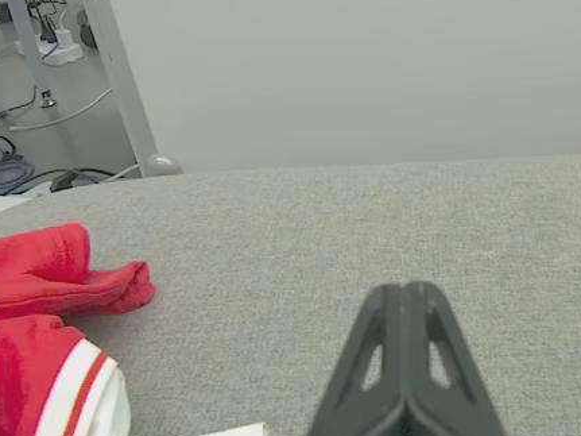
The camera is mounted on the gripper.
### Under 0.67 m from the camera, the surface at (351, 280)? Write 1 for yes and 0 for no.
1

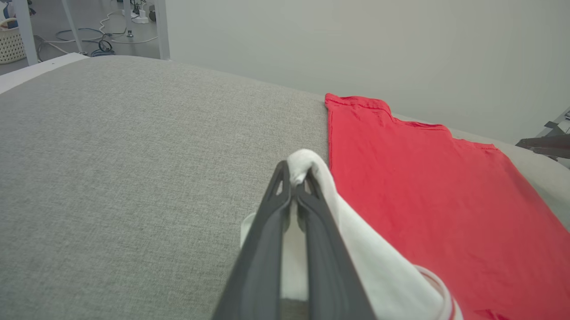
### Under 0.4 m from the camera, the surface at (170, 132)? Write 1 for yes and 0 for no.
1

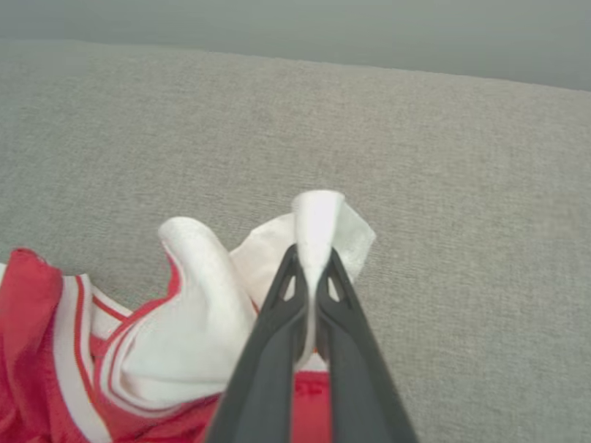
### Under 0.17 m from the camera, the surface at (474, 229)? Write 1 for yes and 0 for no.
0

